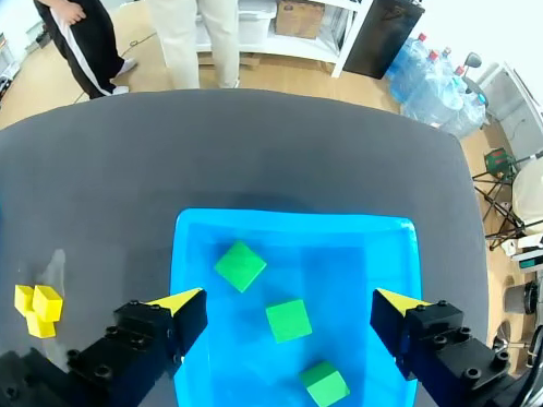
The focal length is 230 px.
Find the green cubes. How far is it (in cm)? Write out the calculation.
Pixel: (240, 265)
Edges: (226, 252), (254, 280)
Size in pixels = √((254 - 226)² + (280 - 252)²) = 40 px
Actual size ≈ 3.0 cm
Depth = focal length × actual size / size in pixels = 230 × 3.0 / 40 = 17.2 cm
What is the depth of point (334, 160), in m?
0.246
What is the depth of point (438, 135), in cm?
30.0
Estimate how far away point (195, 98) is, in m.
0.239
